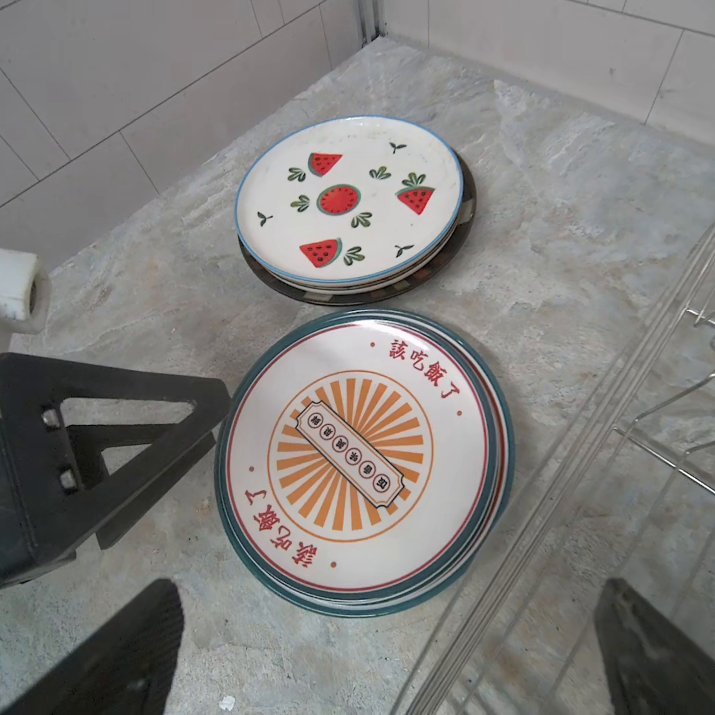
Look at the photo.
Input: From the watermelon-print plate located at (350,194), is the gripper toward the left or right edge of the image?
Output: Right.
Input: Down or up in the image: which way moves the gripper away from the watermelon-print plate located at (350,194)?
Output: Down.
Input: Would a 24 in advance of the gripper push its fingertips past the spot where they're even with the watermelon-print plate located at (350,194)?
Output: Yes.
